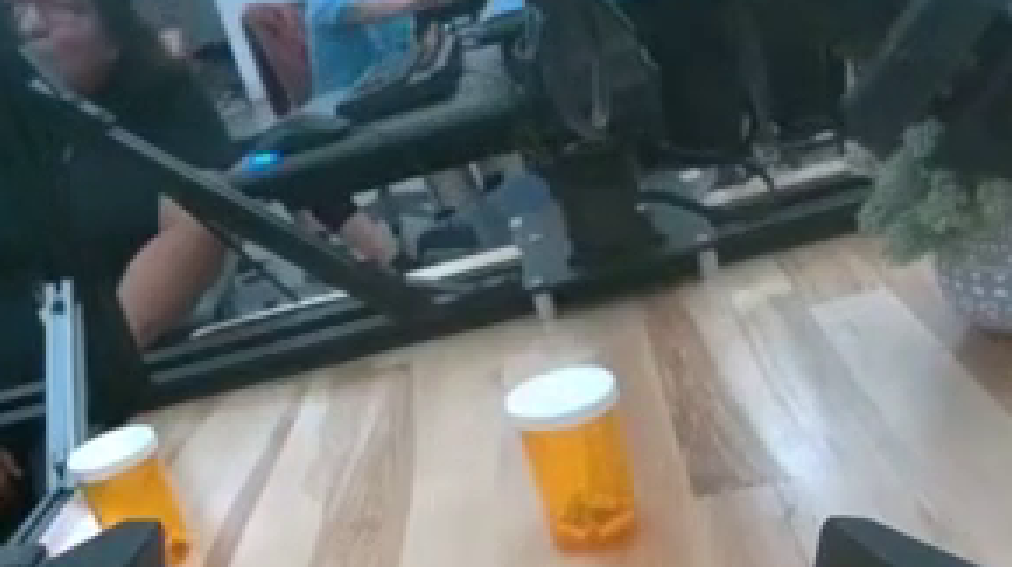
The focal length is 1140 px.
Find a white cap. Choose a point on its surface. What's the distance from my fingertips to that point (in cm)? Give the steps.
Where the fingertips would meet: at (497, 563), depth ≈ 10.9 cm
White cap: at (565, 397), depth ≈ 45.1 cm
Ahead = object depth - fingertip depth = 45.1 - 10.9 = 34.2 cm
Right of the fingertips ≈ 6.0 cm
Down from the fingertips ≈ -0.8 cm
Total distance = √(ahead² + right² + down²) = √(34.2² + 6.0² + (-0.8)²) = 34.7 cm
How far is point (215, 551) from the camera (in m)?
0.575
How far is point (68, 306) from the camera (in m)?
0.779
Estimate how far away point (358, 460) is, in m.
0.623
